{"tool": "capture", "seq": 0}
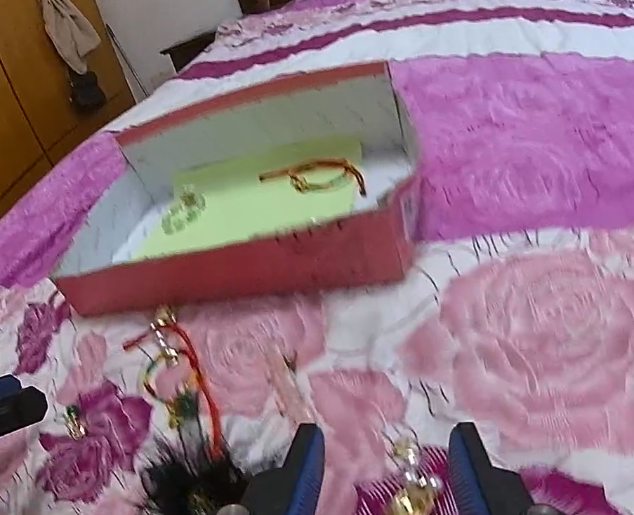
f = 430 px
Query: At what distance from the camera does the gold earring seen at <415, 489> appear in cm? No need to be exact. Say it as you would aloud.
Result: Fifteen centimetres
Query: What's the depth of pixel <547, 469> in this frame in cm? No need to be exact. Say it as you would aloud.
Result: Thirteen centimetres
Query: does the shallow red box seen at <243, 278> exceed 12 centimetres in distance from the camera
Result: Yes
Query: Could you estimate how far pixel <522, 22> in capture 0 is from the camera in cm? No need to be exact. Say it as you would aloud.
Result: Sixty-eight centimetres
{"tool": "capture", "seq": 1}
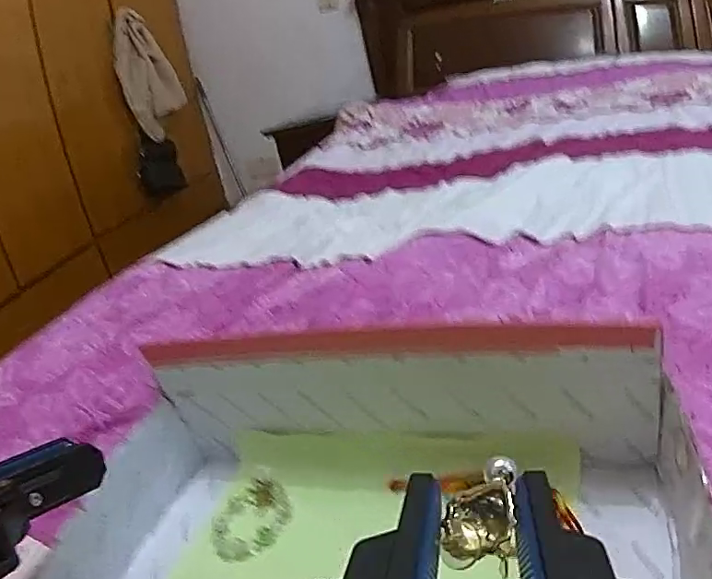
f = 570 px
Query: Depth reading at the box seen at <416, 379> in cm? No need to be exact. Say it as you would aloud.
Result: Twenty-five centimetres
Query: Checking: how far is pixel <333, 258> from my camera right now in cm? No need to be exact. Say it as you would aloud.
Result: Sixty centimetres
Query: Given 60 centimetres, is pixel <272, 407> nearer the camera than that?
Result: Yes
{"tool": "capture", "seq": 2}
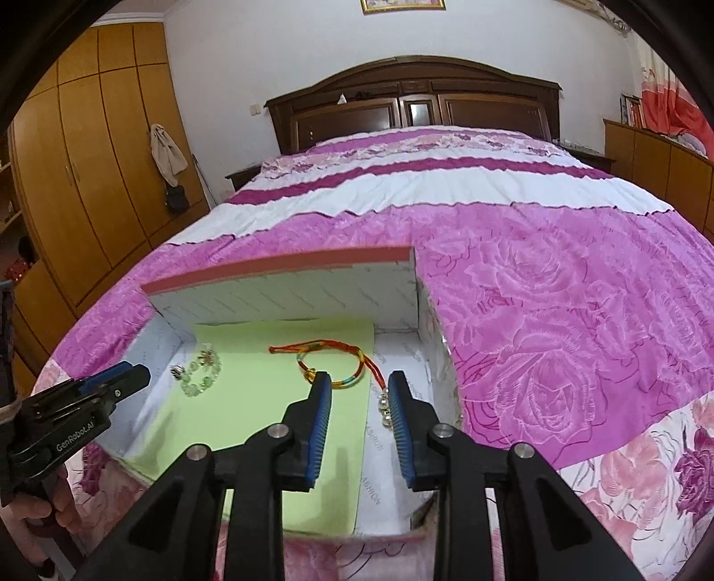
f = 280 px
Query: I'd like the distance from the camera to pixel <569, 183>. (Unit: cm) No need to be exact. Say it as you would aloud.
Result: Forty-nine centimetres
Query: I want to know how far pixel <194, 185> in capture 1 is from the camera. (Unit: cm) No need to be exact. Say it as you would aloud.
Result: Two hundred forty-one centimetres
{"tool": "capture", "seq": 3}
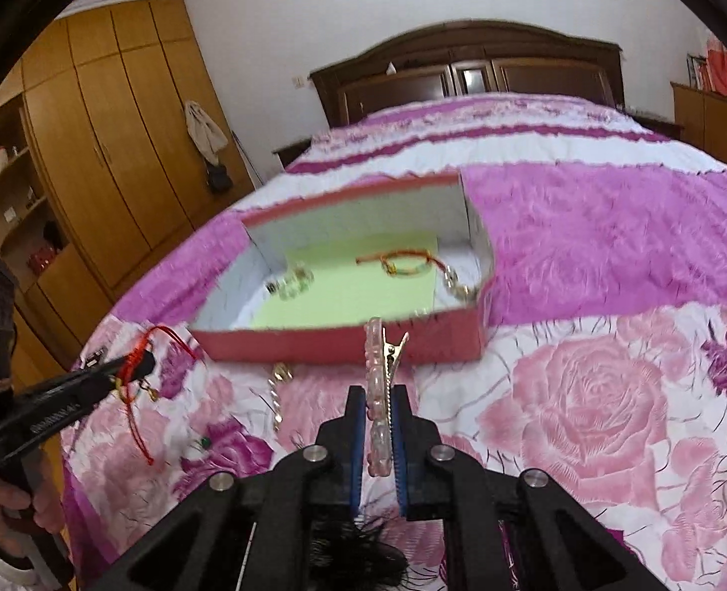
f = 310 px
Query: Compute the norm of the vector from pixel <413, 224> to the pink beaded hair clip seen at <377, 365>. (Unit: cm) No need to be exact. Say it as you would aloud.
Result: Twenty-three centimetres
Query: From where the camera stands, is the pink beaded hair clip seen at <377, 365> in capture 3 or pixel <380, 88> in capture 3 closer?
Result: The pink beaded hair clip seen at <377, 365> in capture 3
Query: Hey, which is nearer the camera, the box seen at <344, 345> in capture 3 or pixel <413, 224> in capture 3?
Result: The box seen at <344, 345> in capture 3
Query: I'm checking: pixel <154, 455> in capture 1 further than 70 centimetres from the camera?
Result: No
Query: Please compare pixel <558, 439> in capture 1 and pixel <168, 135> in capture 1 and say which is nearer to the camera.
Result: Pixel <558, 439> in capture 1
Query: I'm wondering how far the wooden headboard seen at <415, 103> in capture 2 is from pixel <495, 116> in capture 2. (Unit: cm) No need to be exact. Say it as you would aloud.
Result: Fifty-one centimetres
